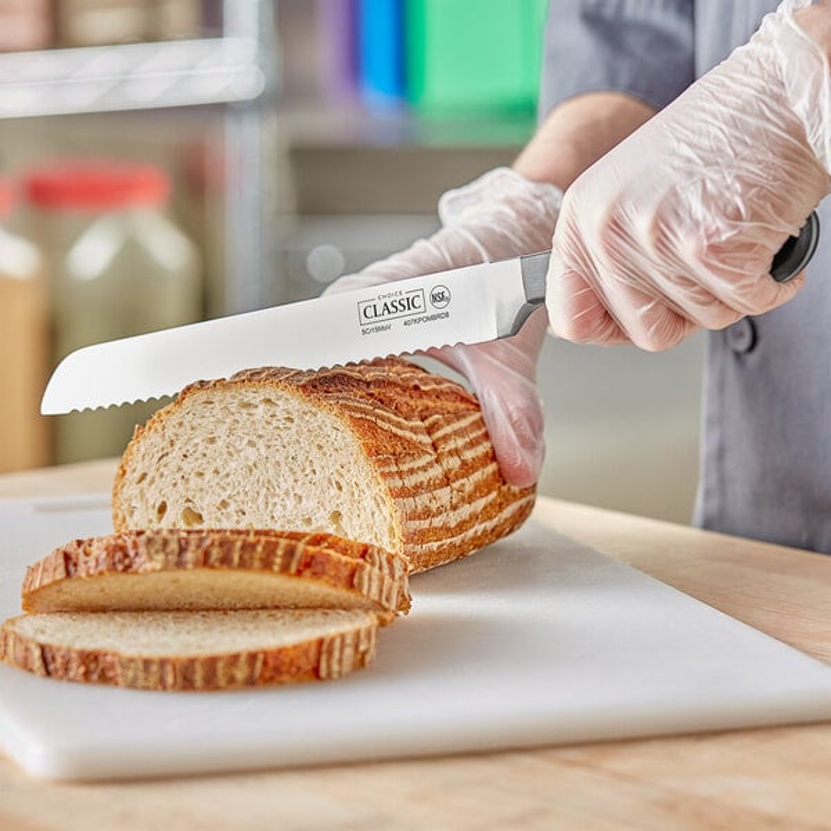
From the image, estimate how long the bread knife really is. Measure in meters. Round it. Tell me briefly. Roughly 0.3 metres at its longest.
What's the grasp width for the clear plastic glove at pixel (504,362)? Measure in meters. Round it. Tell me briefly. About 0.1 metres, judging by the image.
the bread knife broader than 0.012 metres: yep
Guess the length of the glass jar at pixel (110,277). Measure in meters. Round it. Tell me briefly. About 0.2 metres, I think.
